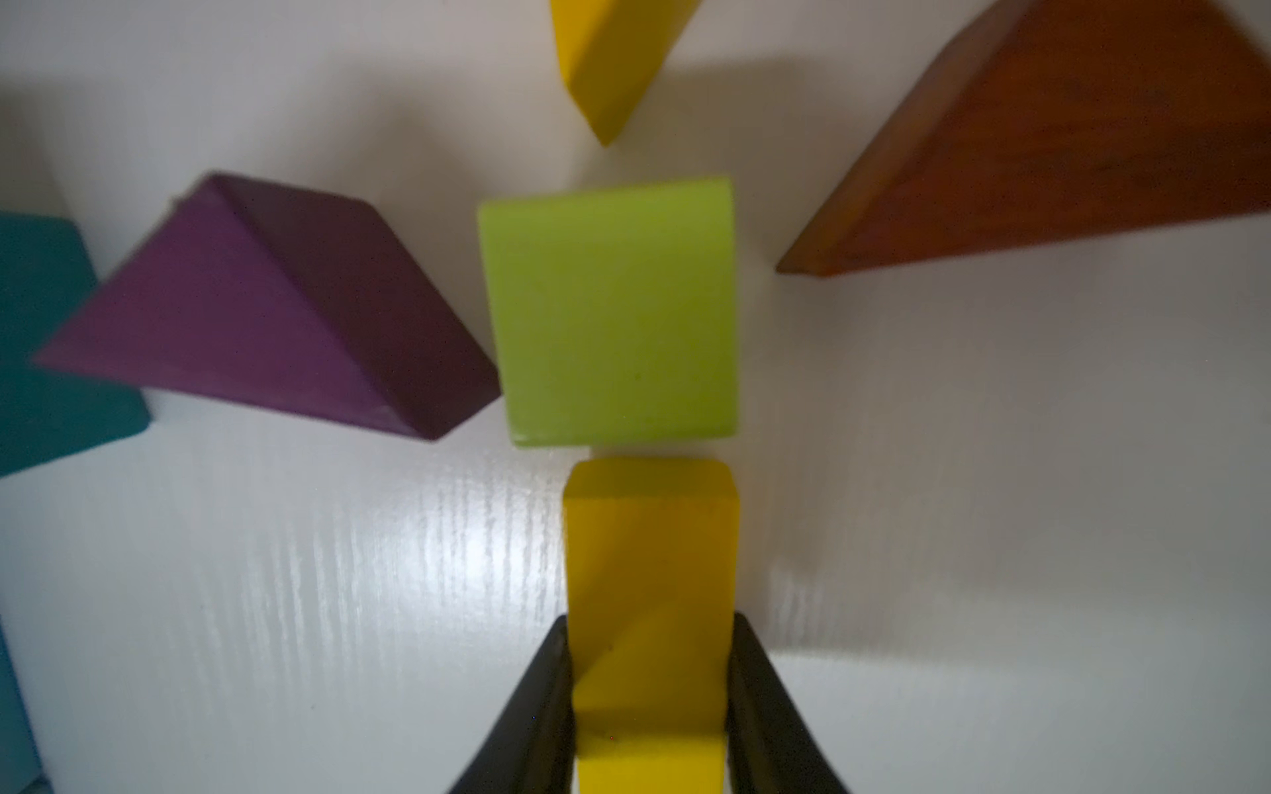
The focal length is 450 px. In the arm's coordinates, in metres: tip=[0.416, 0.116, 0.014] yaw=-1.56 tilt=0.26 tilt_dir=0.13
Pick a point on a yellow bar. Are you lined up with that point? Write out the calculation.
Yellow bar: pixel (624, 630)
Spot straight below the gripper: (647, 642)
Gap right in the image ≈ -0.003 m
Gap up in the image ≈ 0.016 m
Image right, in the arm's axes = (cos(yaw), sin(yaw)) = (cos(-1.56), sin(-1.56)) = (0.011, -1.000)
Image up, in the arm's axes = (-sin(yaw), cos(yaw)) = (1.000, 0.011)
Move = gap right × image right + gap up × image up = -0.003 × (0.011, -1.000) + 0.016 × (1.000, 0.011) = (0.016, 0.003) m
New position = tip + move = (0.416, 0.116) + (0.016, 0.003) = (0.432, 0.119) m
Length of the move = √(0.016² + 0.003²) = 0.016 m
Lined up (within 0.02 m)? 0.016 < 0.02, so yes
